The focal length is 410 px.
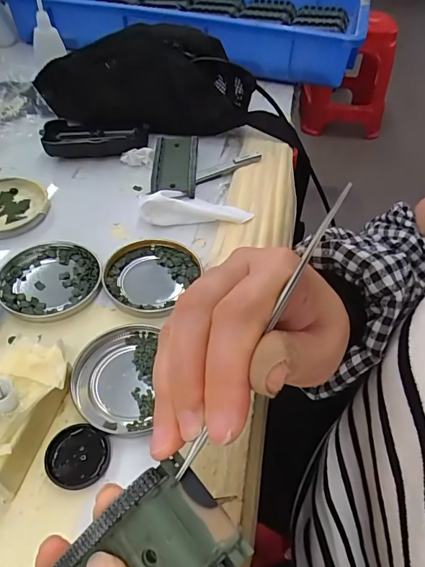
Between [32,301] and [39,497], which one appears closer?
[39,497]

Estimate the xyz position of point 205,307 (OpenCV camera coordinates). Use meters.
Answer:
(-0.003, 0.009, 0.152)

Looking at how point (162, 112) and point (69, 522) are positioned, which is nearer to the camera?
point (69, 522)

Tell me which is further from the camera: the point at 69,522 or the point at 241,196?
the point at 241,196

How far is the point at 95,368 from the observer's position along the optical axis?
11.17 inches

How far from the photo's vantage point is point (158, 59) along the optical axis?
0.436 m

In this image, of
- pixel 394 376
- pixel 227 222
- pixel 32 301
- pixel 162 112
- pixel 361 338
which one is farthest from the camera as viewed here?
pixel 162 112

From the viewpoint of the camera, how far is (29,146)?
1.521 feet

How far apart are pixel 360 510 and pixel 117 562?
0.172 m

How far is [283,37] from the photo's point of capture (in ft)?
1.779

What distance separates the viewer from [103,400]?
10.63 inches

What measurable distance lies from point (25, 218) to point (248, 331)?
1.018ft

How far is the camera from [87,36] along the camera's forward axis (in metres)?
0.636

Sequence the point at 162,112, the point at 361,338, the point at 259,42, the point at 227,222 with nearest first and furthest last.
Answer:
the point at 361,338 → the point at 227,222 → the point at 162,112 → the point at 259,42

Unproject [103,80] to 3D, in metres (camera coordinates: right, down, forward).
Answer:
(-0.129, -0.240, 0.488)

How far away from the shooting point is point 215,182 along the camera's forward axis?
0.439m

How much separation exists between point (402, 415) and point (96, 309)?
0.724ft

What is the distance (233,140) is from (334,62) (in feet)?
0.640

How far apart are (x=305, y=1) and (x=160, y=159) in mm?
584

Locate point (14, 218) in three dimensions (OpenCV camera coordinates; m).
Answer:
(-0.183, -0.059, 0.380)

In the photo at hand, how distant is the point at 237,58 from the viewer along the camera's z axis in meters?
0.566

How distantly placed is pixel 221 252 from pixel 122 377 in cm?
13.9

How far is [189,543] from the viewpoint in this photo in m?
0.138
